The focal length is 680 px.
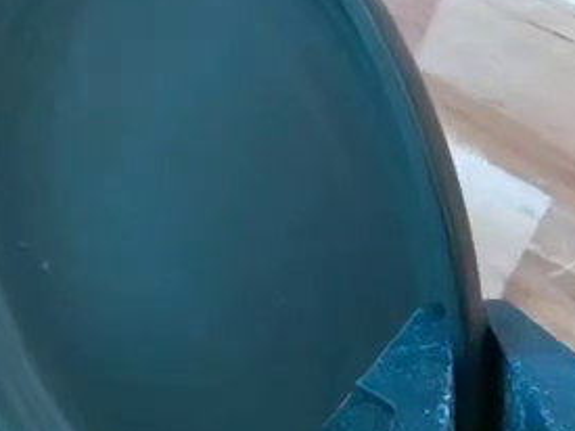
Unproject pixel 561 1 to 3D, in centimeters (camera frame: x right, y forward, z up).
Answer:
(6.6, 15.6, 5.2)

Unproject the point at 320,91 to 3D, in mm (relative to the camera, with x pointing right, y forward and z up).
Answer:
(7, 126, 23)

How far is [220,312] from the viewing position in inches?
6.08

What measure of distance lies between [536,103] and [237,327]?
90 mm

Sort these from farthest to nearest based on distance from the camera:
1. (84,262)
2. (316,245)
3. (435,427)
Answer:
(84,262) → (316,245) → (435,427)

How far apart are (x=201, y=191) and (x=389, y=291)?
51 millimetres

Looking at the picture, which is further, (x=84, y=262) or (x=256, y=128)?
(x=84, y=262)

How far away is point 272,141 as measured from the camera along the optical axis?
13.7cm

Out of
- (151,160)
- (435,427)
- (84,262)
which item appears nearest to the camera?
(435,427)

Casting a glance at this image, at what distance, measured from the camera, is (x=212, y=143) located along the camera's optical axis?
5.83 inches

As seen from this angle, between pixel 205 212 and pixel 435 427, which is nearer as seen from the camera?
pixel 435 427

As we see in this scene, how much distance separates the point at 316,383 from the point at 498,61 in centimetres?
9.2

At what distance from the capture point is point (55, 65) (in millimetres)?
173

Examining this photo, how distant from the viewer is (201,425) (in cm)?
16.1

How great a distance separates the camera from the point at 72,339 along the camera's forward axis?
0.19 meters

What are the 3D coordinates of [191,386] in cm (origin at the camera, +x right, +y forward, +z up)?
(-2.2, 16.3, -4.0)

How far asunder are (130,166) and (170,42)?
31mm

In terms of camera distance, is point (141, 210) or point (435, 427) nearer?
point (435, 427)

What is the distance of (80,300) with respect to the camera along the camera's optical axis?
18.3 centimetres

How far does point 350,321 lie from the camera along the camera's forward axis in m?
0.13

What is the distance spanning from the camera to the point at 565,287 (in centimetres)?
16.3

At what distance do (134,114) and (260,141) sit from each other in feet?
0.12

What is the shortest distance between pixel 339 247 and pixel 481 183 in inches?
2.42
